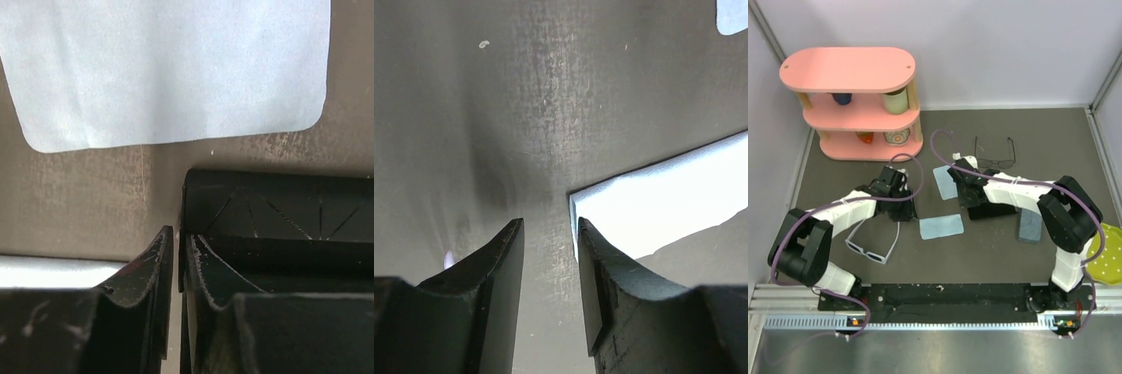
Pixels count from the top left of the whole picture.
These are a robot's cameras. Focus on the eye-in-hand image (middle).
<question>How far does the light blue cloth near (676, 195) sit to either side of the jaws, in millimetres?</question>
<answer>right: 81mm</answer>
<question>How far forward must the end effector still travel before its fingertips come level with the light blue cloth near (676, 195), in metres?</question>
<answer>0.041m</answer>
